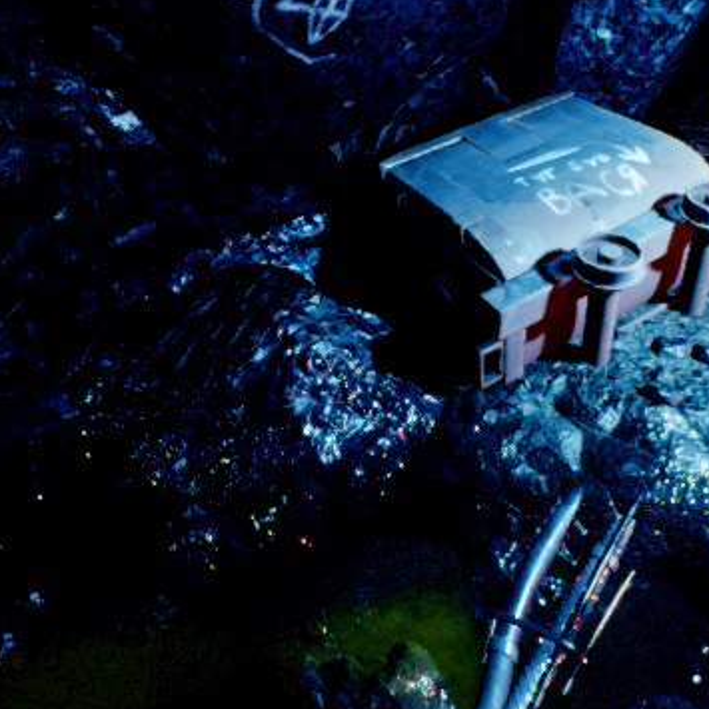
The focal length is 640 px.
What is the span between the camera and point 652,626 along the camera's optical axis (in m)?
2.21

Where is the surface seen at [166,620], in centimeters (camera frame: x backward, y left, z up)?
(-232, 63, -87)

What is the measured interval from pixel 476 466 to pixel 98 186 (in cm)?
242

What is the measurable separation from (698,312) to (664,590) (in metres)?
1.48

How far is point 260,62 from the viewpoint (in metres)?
3.04

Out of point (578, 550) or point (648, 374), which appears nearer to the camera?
point (578, 550)

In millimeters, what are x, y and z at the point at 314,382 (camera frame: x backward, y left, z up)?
(-2803, 173, -101)

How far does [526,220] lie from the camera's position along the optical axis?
2842 mm

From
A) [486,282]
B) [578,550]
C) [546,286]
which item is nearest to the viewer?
[578,550]

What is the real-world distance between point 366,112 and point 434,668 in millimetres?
2959

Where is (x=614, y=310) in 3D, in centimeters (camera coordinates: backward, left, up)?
(-276, -111, 20)

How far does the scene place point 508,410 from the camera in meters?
2.87

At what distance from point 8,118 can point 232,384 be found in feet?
6.33

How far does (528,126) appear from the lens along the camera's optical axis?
11.2 feet

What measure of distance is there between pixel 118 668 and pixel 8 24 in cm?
284

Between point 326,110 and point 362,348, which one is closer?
point 362,348

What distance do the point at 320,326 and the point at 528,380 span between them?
3.20 feet

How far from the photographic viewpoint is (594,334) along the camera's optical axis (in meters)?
2.86

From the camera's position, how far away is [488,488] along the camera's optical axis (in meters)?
2.60

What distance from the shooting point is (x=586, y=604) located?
7.23ft

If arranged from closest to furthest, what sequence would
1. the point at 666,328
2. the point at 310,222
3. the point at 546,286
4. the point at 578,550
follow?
the point at 578,550 < the point at 546,286 < the point at 666,328 < the point at 310,222

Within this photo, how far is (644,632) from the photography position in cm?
220

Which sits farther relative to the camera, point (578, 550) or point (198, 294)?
point (198, 294)
